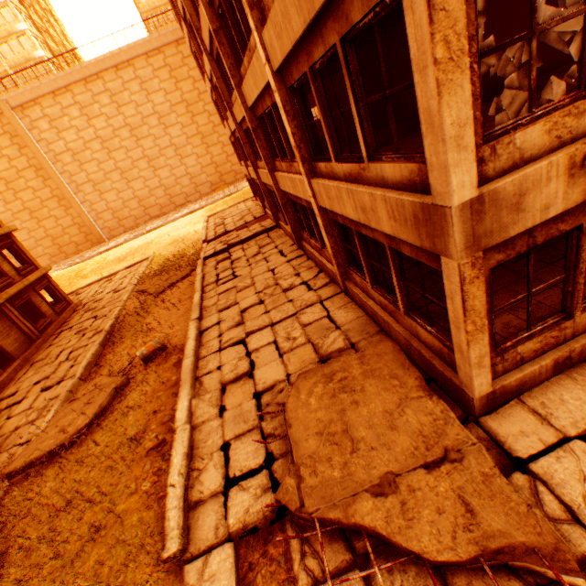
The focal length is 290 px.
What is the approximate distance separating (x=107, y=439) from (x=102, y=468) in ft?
3.28

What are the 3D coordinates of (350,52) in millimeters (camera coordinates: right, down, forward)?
(745, -3129, 3814)

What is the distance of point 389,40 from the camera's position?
33.9 feet

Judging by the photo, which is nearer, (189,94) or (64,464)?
(64,464)

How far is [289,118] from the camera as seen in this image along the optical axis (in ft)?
22.1

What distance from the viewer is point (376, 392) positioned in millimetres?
5051

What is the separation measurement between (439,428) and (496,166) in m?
3.43

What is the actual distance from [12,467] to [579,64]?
1318cm

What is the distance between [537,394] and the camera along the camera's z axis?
4512 millimetres

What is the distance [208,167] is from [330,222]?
4035cm

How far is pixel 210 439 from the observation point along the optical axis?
6113mm

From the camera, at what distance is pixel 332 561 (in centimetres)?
382

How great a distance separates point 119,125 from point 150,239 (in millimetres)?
19223

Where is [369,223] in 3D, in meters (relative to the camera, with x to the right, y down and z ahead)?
(1.34, -1.21, 5.15)

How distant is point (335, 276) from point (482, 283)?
20.1 feet

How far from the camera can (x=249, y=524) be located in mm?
4480

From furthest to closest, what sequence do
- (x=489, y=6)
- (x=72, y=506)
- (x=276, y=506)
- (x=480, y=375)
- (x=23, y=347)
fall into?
1. (x=23, y=347)
2. (x=489, y=6)
3. (x=72, y=506)
4. (x=276, y=506)
5. (x=480, y=375)

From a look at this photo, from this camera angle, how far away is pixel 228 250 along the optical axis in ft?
58.2

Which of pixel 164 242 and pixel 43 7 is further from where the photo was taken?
pixel 43 7

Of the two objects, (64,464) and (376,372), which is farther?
(64,464)

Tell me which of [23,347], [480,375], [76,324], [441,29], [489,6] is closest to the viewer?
[441,29]

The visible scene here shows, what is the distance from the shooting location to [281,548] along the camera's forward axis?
4215 mm

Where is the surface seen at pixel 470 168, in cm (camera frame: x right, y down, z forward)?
(176, -124, 290)
